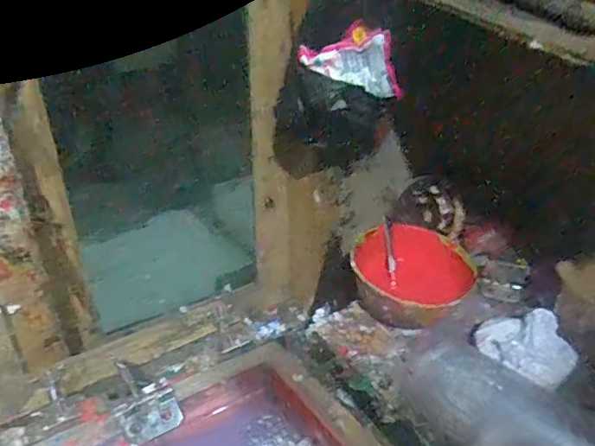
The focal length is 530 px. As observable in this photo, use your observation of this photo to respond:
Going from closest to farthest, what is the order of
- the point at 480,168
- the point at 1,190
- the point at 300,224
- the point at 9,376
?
the point at 1,190, the point at 9,376, the point at 480,168, the point at 300,224

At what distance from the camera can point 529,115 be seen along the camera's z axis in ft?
2.14

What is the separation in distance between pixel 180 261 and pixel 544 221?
0.58 metres

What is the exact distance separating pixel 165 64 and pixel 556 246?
62.5 centimetres

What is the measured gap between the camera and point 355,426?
52.9cm

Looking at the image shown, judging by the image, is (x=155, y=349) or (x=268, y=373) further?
(x=155, y=349)

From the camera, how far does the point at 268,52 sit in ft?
2.50

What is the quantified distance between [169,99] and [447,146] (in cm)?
43.6

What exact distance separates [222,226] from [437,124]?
1.262 ft

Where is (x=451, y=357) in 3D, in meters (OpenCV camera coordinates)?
(0.167, 0.147, 0.578)

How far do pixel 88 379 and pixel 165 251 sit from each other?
0.31 meters

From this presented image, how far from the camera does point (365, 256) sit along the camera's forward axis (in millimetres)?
774

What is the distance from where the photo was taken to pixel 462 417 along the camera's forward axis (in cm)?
55.7

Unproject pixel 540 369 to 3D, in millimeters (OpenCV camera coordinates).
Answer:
(289, 174, 629)

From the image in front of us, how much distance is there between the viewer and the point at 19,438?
0.52 m

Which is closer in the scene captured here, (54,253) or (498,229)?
(54,253)

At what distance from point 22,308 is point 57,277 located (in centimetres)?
6.0

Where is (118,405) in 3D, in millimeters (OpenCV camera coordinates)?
(-181, 185, 535)

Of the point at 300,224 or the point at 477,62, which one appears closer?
the point at 477,62

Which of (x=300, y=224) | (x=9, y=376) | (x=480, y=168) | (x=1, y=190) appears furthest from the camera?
(x=300, y=224)

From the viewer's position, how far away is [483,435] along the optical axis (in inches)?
21.42

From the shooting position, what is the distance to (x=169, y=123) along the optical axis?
2.797 ft

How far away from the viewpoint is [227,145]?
33.39 inches
